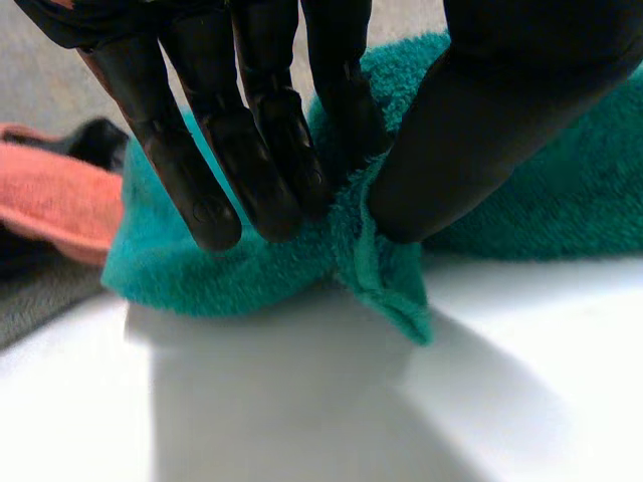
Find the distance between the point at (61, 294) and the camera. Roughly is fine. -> 22 cm.
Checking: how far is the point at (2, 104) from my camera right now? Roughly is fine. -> 49 cm.
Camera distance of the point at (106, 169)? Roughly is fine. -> 34 cm.
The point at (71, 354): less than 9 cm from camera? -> No.
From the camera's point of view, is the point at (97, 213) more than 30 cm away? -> No.
